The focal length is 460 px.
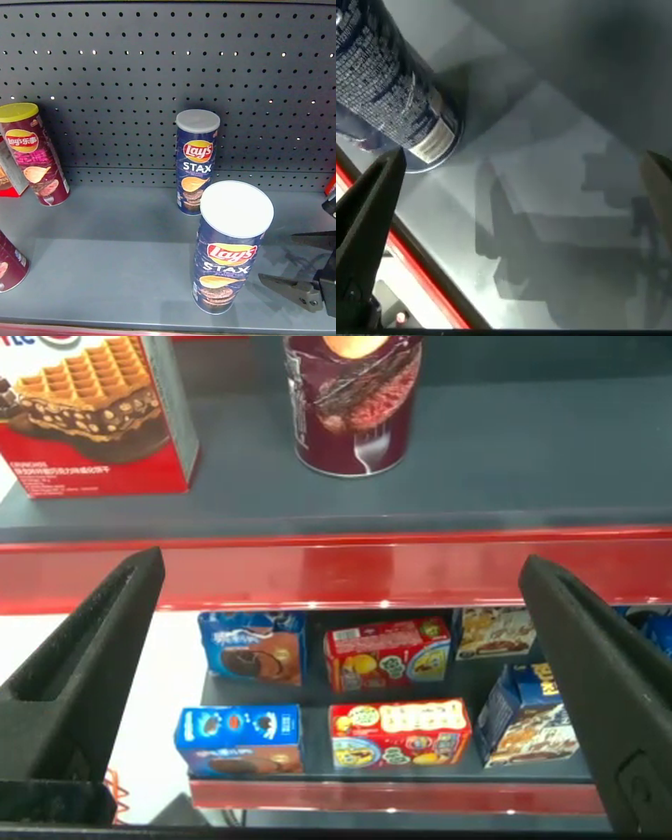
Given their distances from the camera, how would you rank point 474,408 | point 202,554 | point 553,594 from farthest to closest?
1. point 474,408
2. point 202,554
3. point 553,594

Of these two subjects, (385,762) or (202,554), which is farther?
(385,762)

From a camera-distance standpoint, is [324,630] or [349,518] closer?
[349,518]

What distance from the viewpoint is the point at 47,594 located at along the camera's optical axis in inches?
9.48

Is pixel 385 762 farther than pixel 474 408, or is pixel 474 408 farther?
pixel 385 762

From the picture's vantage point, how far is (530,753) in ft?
1.683

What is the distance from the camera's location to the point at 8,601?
242 mm

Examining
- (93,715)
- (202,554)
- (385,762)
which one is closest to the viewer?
(93,715)

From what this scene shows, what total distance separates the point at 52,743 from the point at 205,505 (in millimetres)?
189

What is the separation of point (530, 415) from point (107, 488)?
25.6cm

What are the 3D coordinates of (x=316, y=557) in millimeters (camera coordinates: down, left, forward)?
(-15, 10, 231)

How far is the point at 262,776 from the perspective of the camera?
530mm

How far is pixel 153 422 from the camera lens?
22.2 cm

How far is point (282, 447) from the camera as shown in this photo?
276mm

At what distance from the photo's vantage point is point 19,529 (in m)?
0.236

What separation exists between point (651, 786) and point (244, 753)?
0.466 metres

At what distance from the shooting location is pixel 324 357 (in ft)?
0.683

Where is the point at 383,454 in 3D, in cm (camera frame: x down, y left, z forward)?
(-7.2, -2.5, 24.8)

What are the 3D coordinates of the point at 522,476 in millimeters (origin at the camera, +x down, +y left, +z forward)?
(-59, -99, 251)

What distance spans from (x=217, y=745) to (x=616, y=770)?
0.456 meters

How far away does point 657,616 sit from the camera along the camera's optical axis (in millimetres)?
520

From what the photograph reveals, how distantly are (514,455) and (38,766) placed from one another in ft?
0.871

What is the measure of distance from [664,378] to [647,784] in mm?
334
